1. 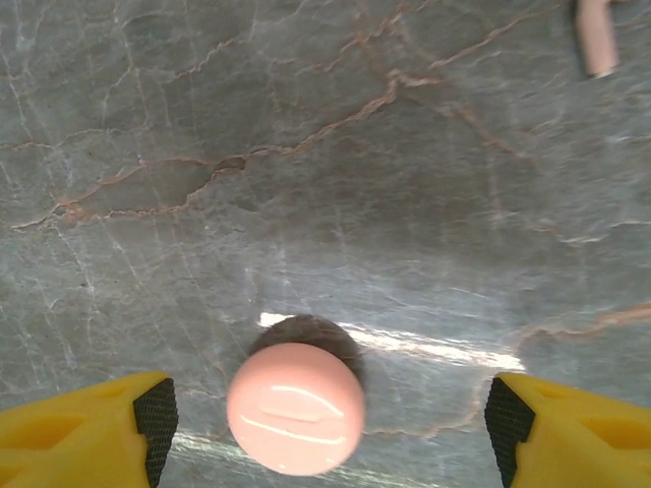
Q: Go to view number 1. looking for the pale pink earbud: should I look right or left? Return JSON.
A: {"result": "right"}
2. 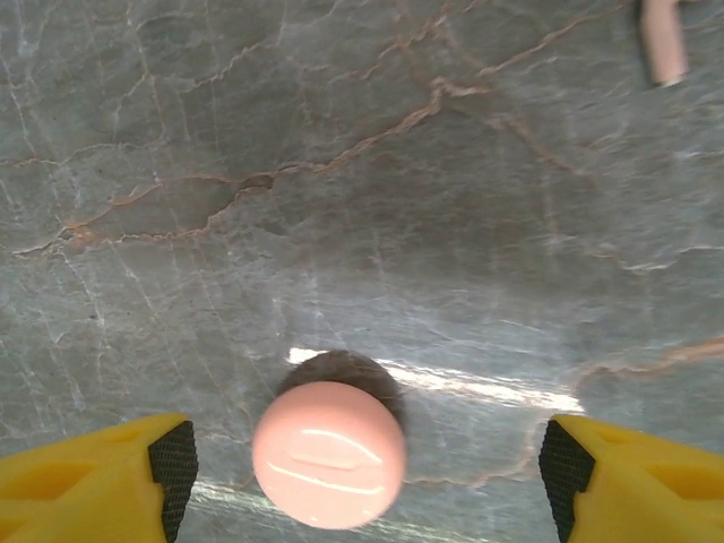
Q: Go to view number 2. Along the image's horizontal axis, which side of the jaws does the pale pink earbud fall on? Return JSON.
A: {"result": "right"}
